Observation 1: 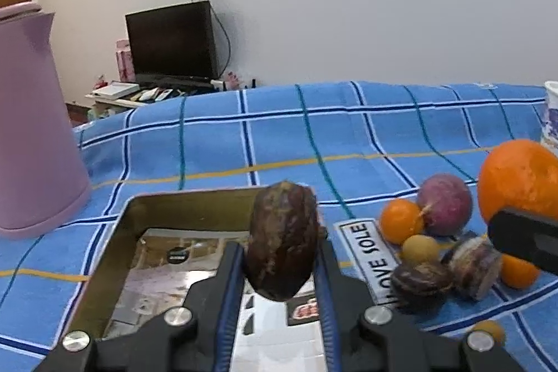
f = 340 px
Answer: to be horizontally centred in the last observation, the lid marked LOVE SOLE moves left.
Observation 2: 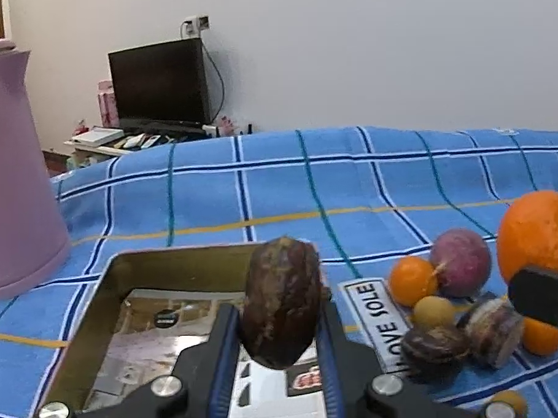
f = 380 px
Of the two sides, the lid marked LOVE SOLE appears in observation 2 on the right.
